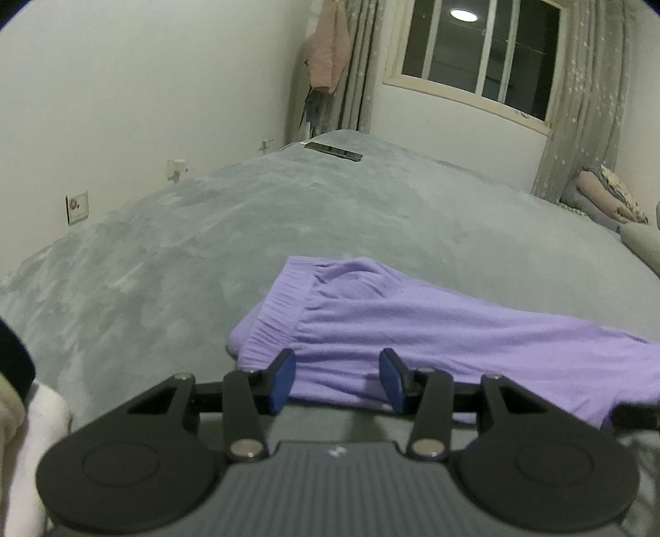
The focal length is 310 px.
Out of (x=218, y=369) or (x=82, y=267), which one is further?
(x=82, y=267)

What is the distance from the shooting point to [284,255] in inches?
10.37

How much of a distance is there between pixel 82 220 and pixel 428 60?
255.7 cm

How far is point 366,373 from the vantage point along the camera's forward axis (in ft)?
0.471

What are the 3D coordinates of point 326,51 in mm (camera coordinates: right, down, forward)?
(-78, -1534, 1628)

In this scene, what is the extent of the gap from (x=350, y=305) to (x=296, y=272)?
5.2 centimetres

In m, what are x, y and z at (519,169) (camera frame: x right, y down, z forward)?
(1.475, -0.907, 2.058)

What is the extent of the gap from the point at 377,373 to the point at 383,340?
0.058 ft

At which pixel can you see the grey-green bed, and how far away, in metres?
(206,248), 0.244 metres

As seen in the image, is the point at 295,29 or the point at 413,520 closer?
the point at 413,520

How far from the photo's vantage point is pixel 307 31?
1824mm

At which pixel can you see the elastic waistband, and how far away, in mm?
(276, 310), 156 mm

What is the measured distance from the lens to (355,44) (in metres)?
1.741

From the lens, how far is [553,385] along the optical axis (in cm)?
15.0

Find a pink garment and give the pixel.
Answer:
(328, 54)

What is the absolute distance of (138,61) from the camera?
67.4 centimetres

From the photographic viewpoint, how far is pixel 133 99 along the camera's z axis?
2.436 ft

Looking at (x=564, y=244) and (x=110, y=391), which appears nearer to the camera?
(x=110, y=391)

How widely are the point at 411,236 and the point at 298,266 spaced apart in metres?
0.200

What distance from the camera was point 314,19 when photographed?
177.6 cm
